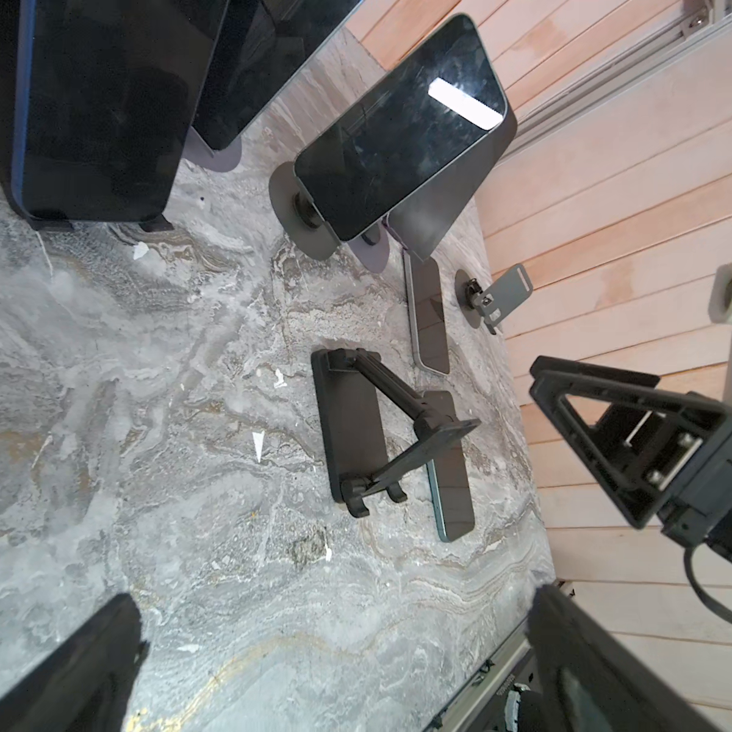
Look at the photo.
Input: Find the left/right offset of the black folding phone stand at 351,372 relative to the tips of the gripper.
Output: right: 1.8 centimetres
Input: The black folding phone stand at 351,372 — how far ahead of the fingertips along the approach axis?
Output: approximately 25.5 centimetres
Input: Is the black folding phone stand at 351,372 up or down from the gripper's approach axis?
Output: down
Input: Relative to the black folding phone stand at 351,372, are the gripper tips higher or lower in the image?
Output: lower
